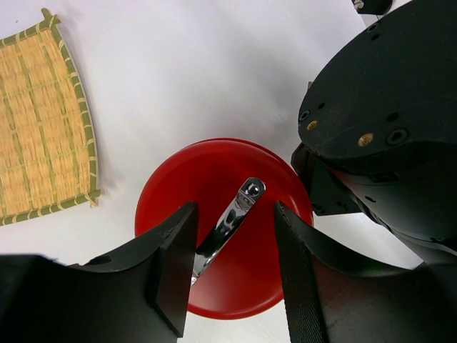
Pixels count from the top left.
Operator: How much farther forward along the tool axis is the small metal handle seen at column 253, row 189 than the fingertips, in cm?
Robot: 1.2
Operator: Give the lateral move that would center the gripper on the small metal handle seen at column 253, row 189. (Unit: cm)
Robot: right: 1.1
